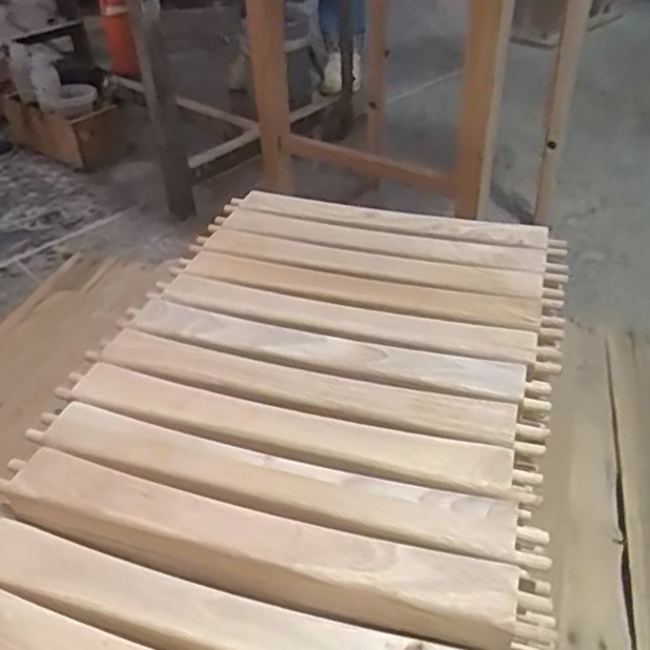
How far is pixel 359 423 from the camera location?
0.535 m

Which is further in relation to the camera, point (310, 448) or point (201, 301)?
point (201, 301)

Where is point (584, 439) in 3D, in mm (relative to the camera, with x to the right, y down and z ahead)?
(288, 127, 743)

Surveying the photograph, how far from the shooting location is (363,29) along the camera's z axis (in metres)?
1.498

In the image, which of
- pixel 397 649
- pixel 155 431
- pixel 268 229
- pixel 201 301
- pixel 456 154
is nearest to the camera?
pixel 397 649

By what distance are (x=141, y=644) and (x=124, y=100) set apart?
1603 millimetres

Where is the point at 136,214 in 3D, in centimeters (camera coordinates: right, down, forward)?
(-38.9, -22.8, 137.7)

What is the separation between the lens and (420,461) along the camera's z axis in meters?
0.499

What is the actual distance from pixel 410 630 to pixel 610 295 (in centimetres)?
84.5

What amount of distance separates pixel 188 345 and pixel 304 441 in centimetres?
16.2

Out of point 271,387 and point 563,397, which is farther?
point 563,397

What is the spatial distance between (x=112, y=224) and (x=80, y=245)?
9.1 centimetres

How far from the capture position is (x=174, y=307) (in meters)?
0.666

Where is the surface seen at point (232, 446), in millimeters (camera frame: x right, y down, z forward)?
(-72, 95, 523)

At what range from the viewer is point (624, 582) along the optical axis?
60.5 cm

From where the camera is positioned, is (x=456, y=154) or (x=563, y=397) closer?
(x=563, y=397)

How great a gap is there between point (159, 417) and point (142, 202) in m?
1.040

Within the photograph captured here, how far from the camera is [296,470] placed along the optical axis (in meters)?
0.502

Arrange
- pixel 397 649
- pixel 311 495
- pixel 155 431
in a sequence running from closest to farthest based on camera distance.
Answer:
pixel 397 649 → pixel 311 495 → pixel 155 431

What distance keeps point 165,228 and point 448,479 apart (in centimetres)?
98.2

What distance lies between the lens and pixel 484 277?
2.258 ft

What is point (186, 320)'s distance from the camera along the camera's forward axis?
2.127 feet

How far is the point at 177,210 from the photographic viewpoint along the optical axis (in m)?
1.341
